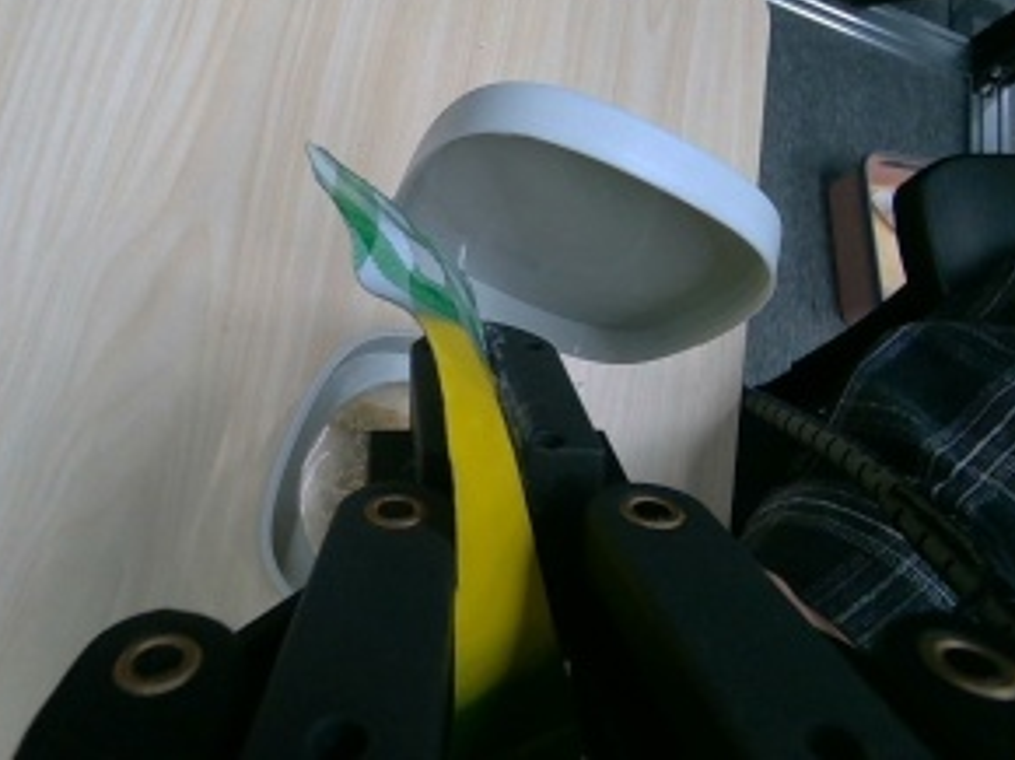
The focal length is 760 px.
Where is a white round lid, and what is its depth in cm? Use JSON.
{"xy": [607, 232], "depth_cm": 15.9}
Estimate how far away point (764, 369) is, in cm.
112.4
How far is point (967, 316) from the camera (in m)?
0.314
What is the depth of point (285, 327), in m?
0.291
